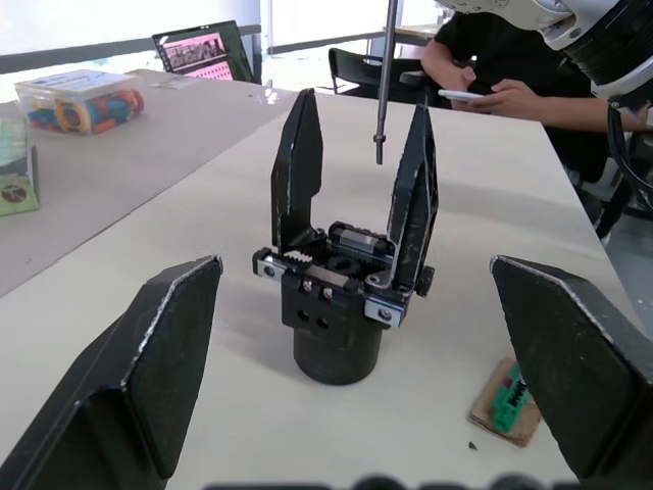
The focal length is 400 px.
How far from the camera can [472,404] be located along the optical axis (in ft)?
0.67

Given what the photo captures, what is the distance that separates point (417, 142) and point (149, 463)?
12.9cm

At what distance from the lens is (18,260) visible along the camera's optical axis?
0.29 m

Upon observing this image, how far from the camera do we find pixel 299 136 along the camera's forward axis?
0.17 meters

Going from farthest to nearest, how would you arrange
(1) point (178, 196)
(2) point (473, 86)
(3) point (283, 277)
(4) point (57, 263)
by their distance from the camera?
(2) point (473, 86), (1) point (178, 196), (4) point (57, 263), (3) point (283, 277)

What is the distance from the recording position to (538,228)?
0.35 metres

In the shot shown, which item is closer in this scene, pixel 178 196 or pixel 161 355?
pixel 161 355

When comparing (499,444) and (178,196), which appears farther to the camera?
(178,196)

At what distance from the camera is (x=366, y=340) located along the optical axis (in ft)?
0.64

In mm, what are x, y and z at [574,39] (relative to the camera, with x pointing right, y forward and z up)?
(159, 251, 131)

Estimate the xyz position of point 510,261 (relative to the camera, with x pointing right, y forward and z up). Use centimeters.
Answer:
(4.4, 9.4, -0.4)

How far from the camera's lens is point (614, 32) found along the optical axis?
0.24 meters

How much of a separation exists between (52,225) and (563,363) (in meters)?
0.38

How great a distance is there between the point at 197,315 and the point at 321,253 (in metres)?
0.12

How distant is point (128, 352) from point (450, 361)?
20.1 cm

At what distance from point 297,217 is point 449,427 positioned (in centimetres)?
12.6

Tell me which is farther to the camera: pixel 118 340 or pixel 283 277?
pixel 283 277

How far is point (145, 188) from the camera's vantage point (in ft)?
1.27

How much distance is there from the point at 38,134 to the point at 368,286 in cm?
51.3

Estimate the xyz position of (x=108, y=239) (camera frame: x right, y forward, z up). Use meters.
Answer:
(-0.172, 0.316, 0.004)

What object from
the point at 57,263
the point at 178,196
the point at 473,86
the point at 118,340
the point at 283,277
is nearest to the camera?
the point at 118,340

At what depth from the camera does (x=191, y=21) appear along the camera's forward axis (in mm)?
1065

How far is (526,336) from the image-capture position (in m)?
0.08
